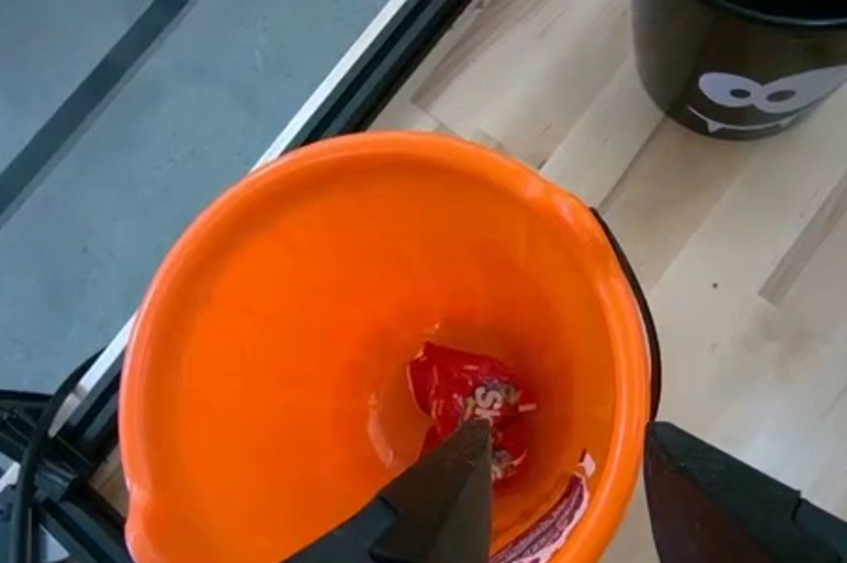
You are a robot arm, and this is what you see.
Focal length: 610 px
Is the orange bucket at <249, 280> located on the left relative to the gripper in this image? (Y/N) Y.
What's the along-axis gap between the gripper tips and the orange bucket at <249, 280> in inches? Roughly 4.7 in.
